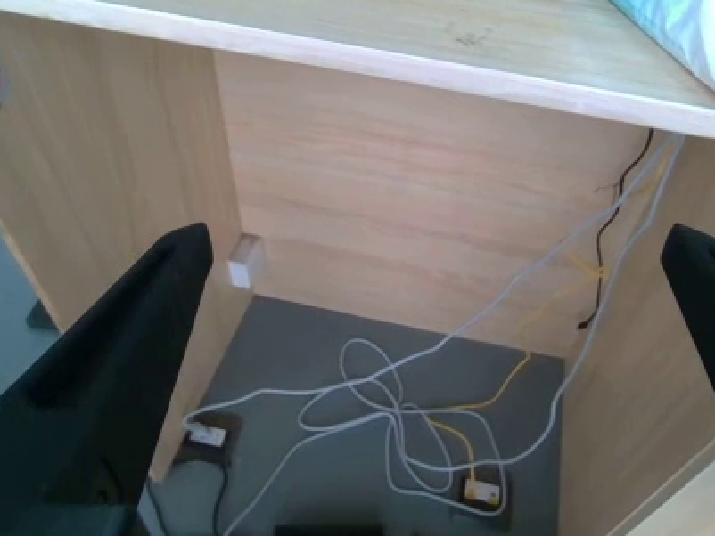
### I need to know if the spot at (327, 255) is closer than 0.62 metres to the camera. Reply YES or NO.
NO.

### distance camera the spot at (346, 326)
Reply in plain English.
Looking through the camera, the spot at (346, 326) is about 1.258 metres away.

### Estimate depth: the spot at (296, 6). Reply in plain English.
Looking through the camera, the spot at (296, 6) is about 0.364 metres away.

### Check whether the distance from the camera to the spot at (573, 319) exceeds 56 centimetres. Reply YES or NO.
YES.

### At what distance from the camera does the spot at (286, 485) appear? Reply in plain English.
Seen from the camera, the spot at (286, 485) lies at a depth of 1.077 metres.

